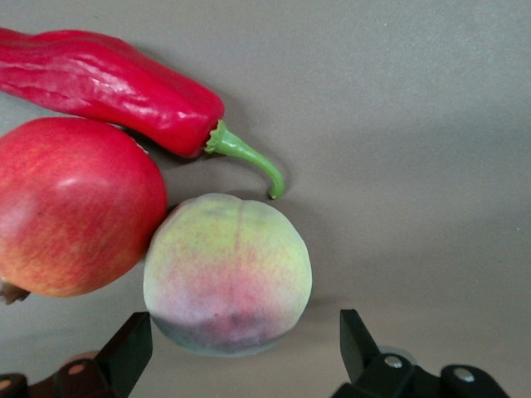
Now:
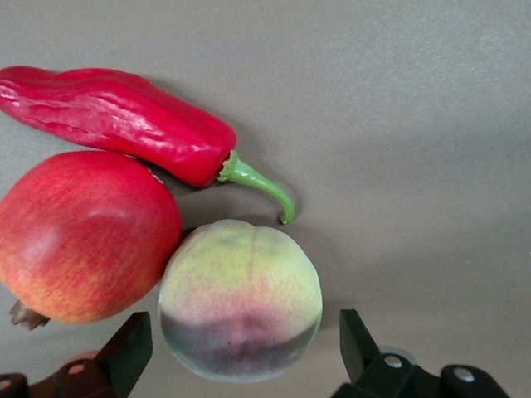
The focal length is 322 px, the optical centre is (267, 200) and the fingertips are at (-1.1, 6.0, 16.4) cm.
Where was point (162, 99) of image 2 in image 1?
[145, 64]
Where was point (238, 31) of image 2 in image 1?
out of view
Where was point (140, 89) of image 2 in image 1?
[122, 52]
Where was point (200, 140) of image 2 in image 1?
[186, 107]
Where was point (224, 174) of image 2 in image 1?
[211, 144]
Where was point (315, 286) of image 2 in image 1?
[304, 258]
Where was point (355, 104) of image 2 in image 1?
[348, 76]
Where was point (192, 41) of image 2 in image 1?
[180, 7]
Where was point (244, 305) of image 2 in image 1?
[231, 276]
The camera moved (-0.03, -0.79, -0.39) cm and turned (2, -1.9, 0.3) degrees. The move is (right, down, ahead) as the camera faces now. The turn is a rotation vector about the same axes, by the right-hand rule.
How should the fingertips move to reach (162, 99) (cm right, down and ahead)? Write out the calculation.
In image 1: (145, 64)
Lens distortion: small
Corrected for the turn = (145, 64) rotated by (-2, 1.9, -0.3) degrees = (158, 79)
Disparity in y = 79 − 99 = -20 px
Pixels from centre = 79 − 200 = -121 px
Depth = (focal length × move down − pixels from centre × move ahead) / disparity = (322 × (-0.79) − (-121) × (-0.39)) / (-20) = (-254.38 − 47.19) / (-20) = -301.57 / (-20) = 15.1 cm
Right of the camera = (x − centre x) × depth / focal length = (162 − 267) × 15.1 / 322 = -4.9 cm
Down from the camera = (y − centre y) × depth / focal length = (99 − 200) × 15.1 / 322 = -4.7 cm
Offset = (right, down, depth) − fingertips = (-4.9, -4.7, 15.1) − (-1.1, 6.0, 16.4) = (-3.8, -10.7, -1.3) cm
Between the fingers? no
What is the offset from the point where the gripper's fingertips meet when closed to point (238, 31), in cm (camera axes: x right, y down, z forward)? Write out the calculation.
In image 1: out of view, so can't triangulate
Depth ≈ 16.8 cm
Right of the camera = (x − centre x) × depth / focal length = (238 − 267) × 16.8 / 322 = -1.5 cm
Down from the camera = (y − centre y) × depth / focal length = (31 − 200) × 16.8 / 322 = -8.8 cm
Offset = (right, down, depth) − fingertips = (-1.5, -8.8, 16.8) − (-1.1, 6.0, 16.4) = (-0.4, -14.8, 0.4) cm
Between the fingers? no
